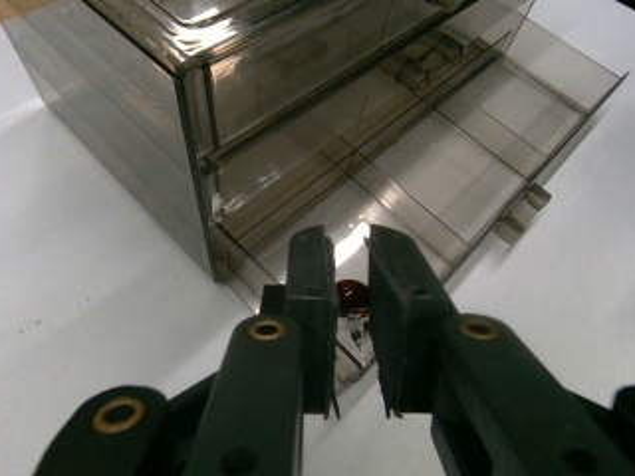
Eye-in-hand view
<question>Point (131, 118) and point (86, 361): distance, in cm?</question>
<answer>9.1 cm</answer>
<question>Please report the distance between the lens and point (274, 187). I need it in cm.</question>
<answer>15.6 cm</answer>
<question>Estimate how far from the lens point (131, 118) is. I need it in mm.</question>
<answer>120 mm</answer>
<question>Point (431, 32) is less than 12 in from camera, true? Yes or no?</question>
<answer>yes</answer>
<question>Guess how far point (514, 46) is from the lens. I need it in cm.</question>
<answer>26.6 cm</answer>
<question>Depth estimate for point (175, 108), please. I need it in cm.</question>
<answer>9.4 cm</answer>
